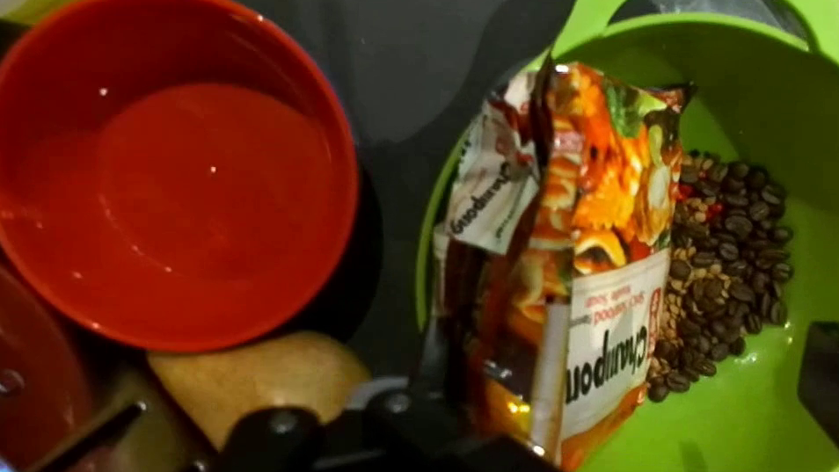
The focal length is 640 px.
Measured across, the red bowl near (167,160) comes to 0.136 metres.
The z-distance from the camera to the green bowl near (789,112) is 0.256 metres.
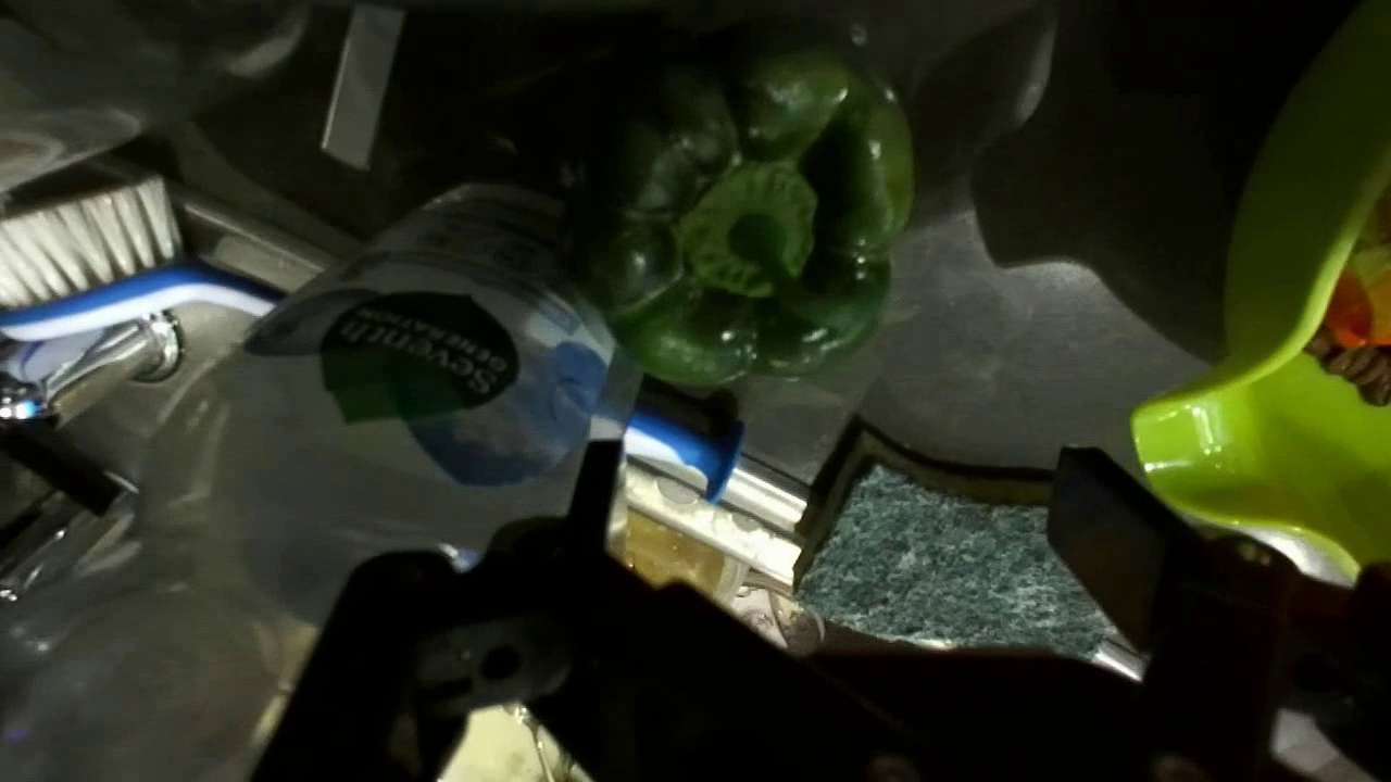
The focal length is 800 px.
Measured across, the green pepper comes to 0.070 metres.
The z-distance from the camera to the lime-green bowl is 0.187 metres.
